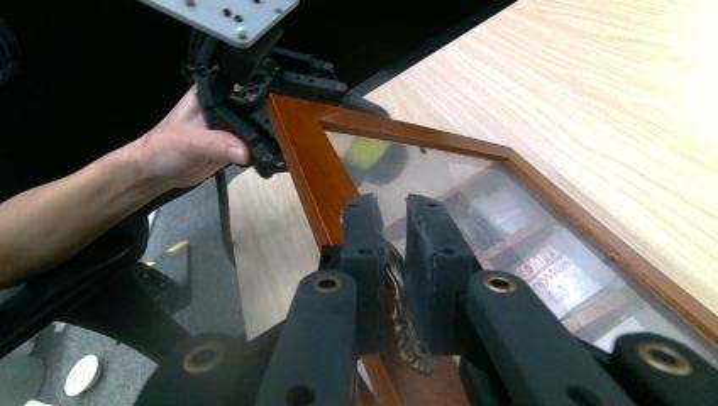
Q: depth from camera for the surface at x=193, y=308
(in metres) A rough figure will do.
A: 1.44 metres
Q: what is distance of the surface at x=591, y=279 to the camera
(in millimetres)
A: 226 millimetres
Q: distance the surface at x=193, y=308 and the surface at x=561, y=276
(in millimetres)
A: 1487 millimetres
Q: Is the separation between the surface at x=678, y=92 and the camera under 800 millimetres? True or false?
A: True
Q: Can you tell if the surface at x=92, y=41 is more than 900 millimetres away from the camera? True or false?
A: False
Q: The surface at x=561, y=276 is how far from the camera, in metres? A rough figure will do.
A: 0.22 metres
